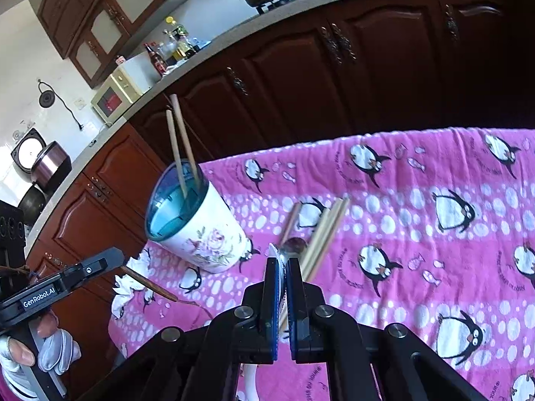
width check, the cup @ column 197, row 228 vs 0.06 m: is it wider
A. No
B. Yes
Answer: B
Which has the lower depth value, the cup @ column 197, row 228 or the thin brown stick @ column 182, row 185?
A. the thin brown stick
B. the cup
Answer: B
